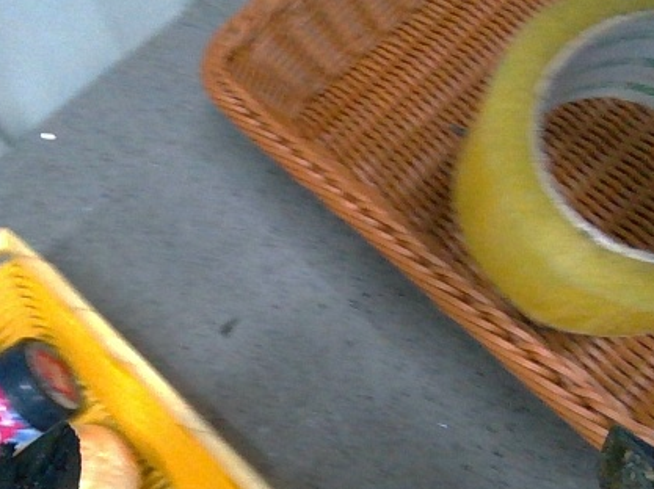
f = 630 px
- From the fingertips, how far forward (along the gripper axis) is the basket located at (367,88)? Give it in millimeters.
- ~301 millimeters
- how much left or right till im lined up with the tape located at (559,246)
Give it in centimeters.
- right 8.2 centimeters
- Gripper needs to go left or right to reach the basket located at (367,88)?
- right
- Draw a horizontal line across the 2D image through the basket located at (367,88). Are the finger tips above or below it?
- below
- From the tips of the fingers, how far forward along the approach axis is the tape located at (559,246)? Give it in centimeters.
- ~11.0 centimeters
